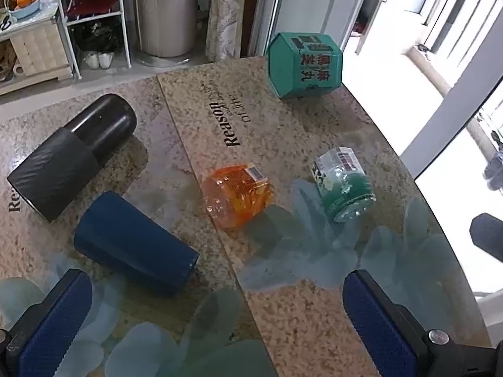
The orange bottle @ x=239, y=196 measures 0.074 meters across.
A straight line from the speckled table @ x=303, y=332 to the dark blue cup @ x=135, y=243 would be 0.204 meters long.
The straight-line distance between the teal box @ x=303, y=65 and the black flask @ x=76, y=159 is 0.331 meters.
The Euclidean distance from the orange bottle @ x=239, y=196 to the green-labelled bottle @ x=343, y=184 measures 0.126 meters.
Looking through the camera, the speckled table is about 0.300 meters away.
